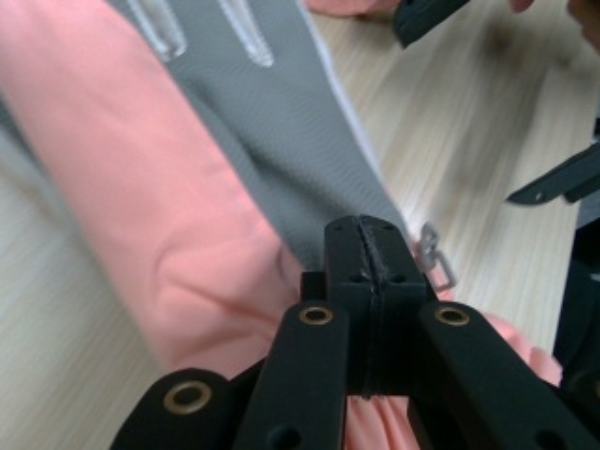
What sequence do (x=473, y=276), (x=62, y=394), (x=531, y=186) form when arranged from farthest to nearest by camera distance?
(x=473, y=276)
(x=531, y=186)
(x=62, y=394)

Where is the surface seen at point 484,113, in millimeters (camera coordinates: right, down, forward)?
(92, -56, 197)

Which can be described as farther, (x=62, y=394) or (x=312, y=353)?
(x=62, y=394)

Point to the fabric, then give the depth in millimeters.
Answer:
(235, 209), 128 millimeters

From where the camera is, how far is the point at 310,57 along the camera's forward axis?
169 millimetres

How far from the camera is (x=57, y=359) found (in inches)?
4.54

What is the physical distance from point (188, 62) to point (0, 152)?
0.214 feet

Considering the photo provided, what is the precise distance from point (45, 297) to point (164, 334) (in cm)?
4.1

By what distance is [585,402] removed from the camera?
52 millimetres

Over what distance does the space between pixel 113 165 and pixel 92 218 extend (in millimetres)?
16

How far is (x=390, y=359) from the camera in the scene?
0.266 feet

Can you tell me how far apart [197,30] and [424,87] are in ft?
0.34

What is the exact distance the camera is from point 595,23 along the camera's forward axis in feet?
0.59

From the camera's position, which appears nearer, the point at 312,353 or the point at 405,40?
the point at 312,353

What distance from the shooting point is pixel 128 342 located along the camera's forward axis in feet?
0.40

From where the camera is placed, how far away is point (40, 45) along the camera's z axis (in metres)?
0.13

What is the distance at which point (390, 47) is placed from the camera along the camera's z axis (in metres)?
0.19

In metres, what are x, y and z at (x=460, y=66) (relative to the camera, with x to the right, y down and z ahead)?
(0.081, -0.080, 0.201)
